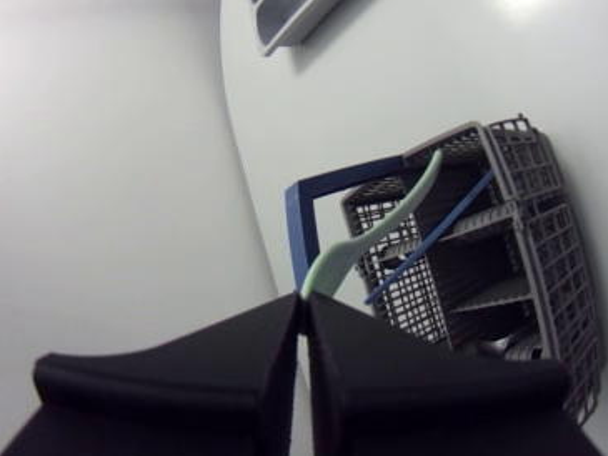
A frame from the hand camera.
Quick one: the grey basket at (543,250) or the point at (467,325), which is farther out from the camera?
the point at (467,325)
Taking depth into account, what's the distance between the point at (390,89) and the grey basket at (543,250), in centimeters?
26.7 cm
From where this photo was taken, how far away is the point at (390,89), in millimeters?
396 mm
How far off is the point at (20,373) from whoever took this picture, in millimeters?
461 mm
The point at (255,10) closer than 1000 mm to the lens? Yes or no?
yes
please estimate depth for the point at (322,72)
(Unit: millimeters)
492 mm
